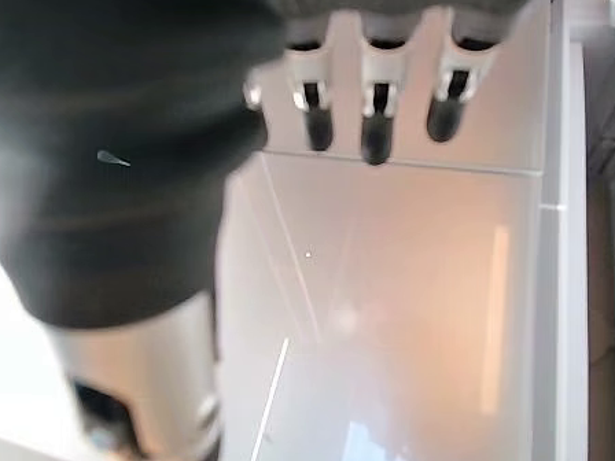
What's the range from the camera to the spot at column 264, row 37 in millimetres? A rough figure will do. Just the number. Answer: 66
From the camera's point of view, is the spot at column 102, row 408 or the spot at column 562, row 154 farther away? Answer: spot at column 562, row 154
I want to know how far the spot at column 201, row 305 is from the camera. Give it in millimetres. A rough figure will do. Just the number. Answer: 76
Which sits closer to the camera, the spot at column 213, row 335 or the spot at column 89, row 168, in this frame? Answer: spot at column 89, row 168
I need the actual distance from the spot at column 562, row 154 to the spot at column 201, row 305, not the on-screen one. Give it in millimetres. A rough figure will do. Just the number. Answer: 763
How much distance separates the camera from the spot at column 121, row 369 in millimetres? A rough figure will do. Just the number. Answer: 70
